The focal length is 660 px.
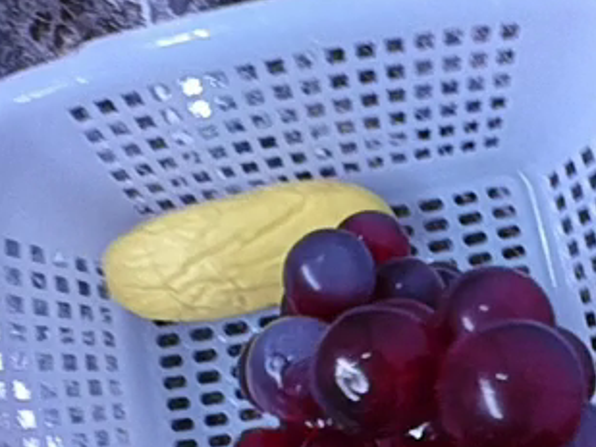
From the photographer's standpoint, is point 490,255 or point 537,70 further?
point 490,255

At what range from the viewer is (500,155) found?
0.279 metres

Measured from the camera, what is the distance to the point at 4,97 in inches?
8.51

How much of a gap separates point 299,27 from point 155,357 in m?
0.160

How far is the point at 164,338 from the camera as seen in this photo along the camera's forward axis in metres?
0.292

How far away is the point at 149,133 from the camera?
0.240 m

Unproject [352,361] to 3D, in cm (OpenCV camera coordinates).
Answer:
(0.8, 2.0, 9.3)

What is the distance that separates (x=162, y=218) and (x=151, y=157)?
0.024 metres

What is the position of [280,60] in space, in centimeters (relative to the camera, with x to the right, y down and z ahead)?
(-0.6, -5.5, 22.0)

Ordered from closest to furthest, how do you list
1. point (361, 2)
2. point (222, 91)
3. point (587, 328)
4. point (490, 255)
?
point (361, 2) < point (222, 91) < point (587, 328) < point (490, 255)

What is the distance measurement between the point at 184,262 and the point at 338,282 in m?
0.137

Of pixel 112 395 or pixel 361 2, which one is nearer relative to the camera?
pixel 361 2

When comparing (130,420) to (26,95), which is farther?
(130,420)

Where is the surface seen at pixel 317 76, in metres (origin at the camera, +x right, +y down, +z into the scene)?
(0.006, -0.051, 0.227)

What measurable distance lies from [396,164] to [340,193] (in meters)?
0.036

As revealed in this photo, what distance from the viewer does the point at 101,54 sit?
8.45 inches

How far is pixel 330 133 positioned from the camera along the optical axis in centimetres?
25.4

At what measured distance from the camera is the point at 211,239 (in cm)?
24.9

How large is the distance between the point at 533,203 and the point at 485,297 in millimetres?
199

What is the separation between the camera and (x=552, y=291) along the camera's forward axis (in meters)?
0.272

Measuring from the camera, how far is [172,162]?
0.258m

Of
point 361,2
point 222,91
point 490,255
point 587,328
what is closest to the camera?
point 361,2

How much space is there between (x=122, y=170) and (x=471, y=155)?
147 millimetres
